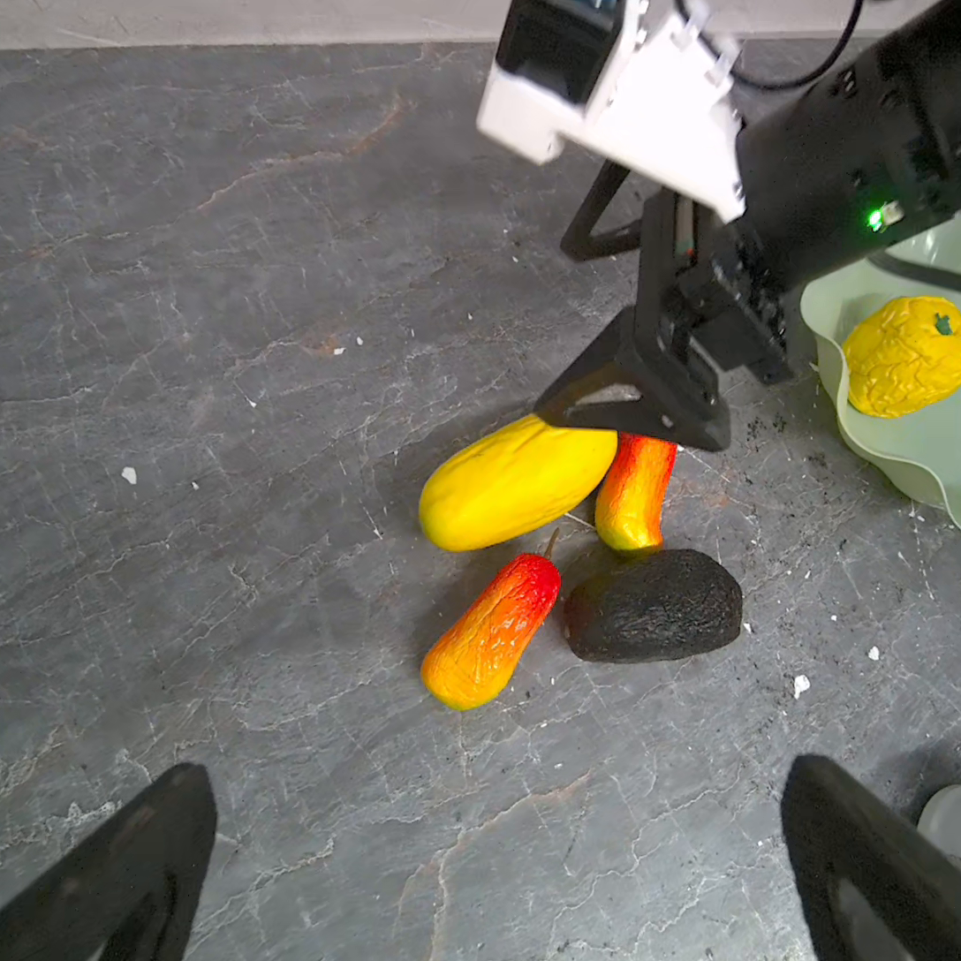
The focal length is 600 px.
[request] the dark avocado-like fruit located at <658, 610> less than 0.13 m from the end effector fingertips
[reply] no
[request] Is the bumpy round yellow fruit located at <911, 345> left or right of the gripper, and by how much? (Unit: meters) No need to be exact.
[reply] right 0.25
[request] From the fingertips, how far forward (along the gripper axis) is the bumpy round yellow fruit located at <911, 345>? (Unit: meters) No need to be exact. Number only.
[reply] 0.28
